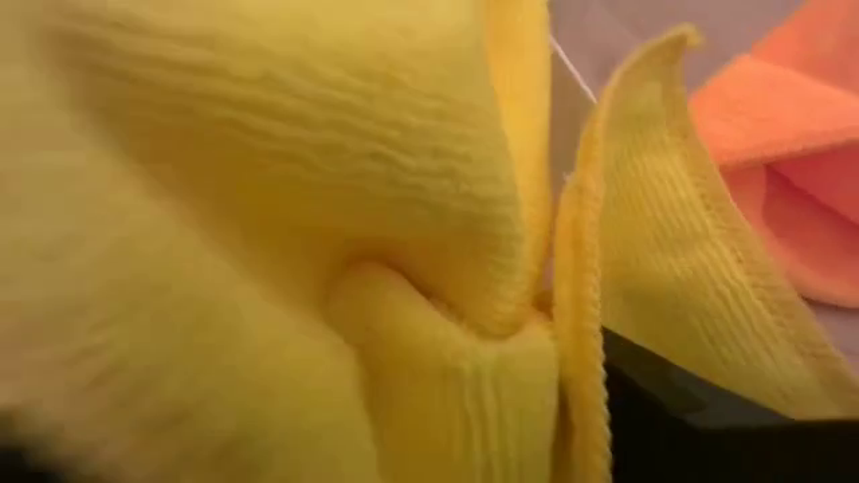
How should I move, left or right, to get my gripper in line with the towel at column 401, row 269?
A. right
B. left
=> B
